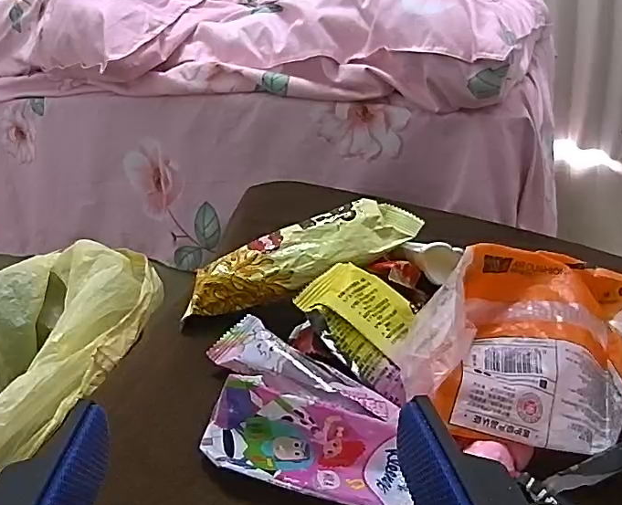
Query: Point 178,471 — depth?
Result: approx. 0.262m
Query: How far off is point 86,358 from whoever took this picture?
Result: approx. 0.320m
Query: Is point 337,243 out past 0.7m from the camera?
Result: no
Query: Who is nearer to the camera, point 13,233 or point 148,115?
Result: point 148,115
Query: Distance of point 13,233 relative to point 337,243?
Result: approx. 0.863m
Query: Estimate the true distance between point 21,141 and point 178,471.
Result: approx. 0.800m
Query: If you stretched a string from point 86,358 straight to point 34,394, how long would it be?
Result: approx. 0.042m
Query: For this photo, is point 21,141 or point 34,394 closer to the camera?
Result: point 34,394
